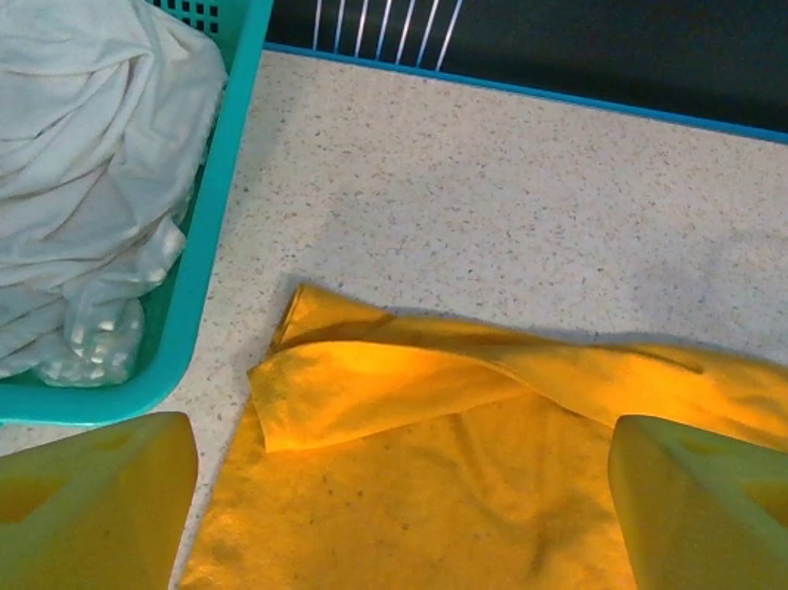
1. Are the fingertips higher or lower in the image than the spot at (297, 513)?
higher
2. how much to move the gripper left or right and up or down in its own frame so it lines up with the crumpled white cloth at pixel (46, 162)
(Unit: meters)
left 0.216 m; down 0.045 m
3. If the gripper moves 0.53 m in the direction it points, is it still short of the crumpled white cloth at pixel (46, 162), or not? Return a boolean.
false
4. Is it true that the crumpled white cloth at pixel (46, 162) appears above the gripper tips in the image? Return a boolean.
true
